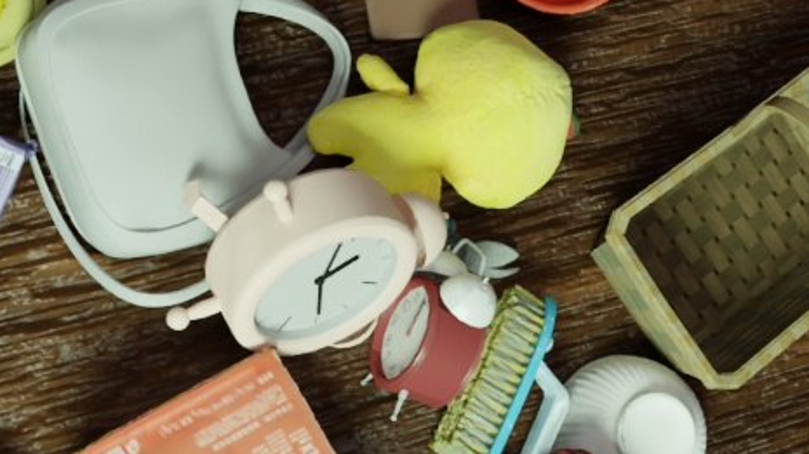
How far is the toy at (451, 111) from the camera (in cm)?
110.2
